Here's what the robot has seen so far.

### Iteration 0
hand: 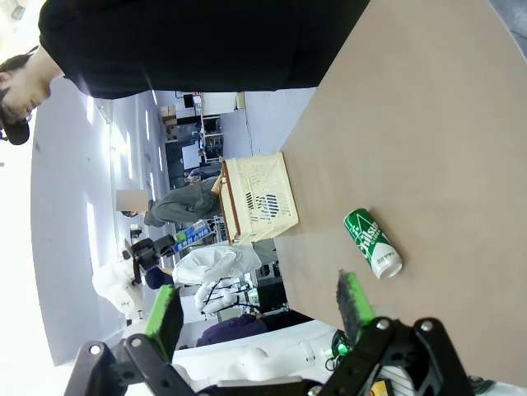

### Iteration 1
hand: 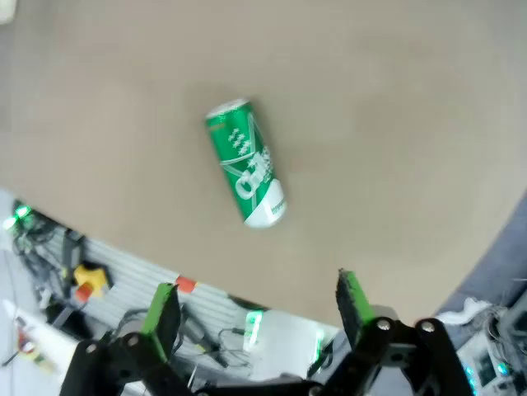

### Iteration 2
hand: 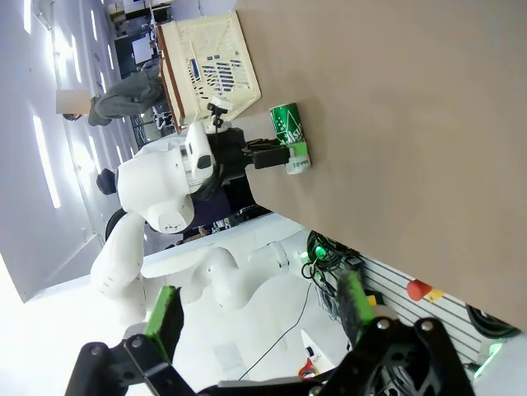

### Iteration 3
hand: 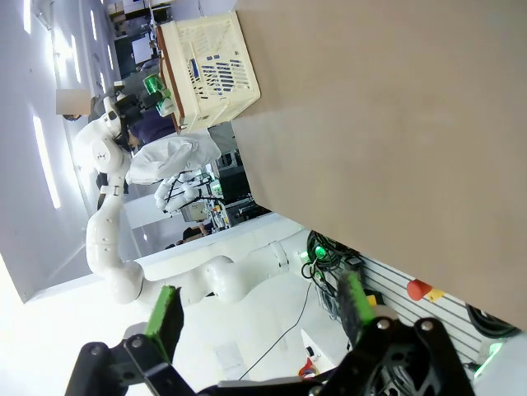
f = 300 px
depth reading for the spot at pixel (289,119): 600 millimeters
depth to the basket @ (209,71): 632 millimeters
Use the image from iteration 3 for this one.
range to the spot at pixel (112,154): 785 millimeters
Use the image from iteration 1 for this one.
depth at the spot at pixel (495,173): 284 millimeters
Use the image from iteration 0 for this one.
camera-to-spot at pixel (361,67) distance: 465 millimeters
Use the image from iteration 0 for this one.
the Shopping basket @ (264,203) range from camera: 919 millimeters
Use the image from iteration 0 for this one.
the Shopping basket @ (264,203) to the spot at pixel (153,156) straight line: 4529 millimeters
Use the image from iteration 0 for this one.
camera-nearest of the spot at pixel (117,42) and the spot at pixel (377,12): the spot at pixel (377,12)
